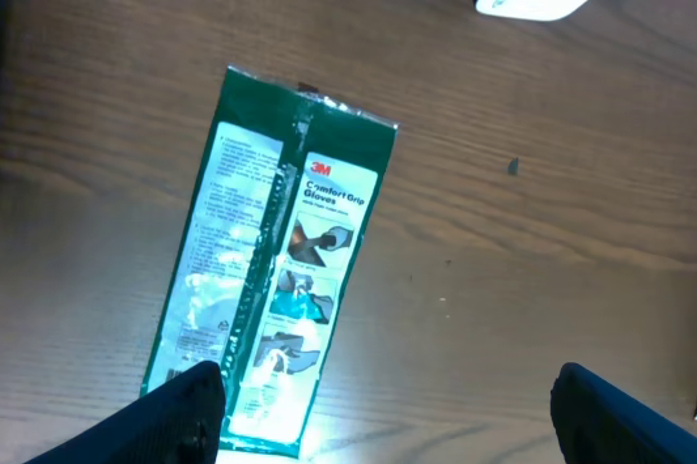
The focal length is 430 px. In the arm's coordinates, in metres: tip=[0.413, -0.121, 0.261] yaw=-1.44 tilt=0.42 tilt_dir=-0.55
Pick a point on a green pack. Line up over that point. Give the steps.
Green pack: pixel (277, 262)
Going straight down, the gripper lands at: (296, 237)
Offset right in the picture ≈ -0.015 m
Offset up in the picture ≈ -0.019 m
Picture right, in the arm's axes = (cos(yaw), sin(yaw)) = (cos(-1.44), sin(-1.44)) = (0.130, -0.991)
Picture up, in the arm's axes = (-sin(yaw), cos(yaw)) = (0.991, 0.130)
Move = offset right × picture right + offset up × picture up = -0.015 × (0.130, -0.991) + (-0.019) × (0.991, 0.130) = (-0.021, 0.012) m
Goal = tip + move = (0.413, -0.121) + (-0.021, 0.012) = (0.392, -0.109) m
Length of the move = √((-0.021)² + 0.012²) = 0.024 m
Lined up before the move (within 0.02 m)? 0.024 ≥ 0.02, so no
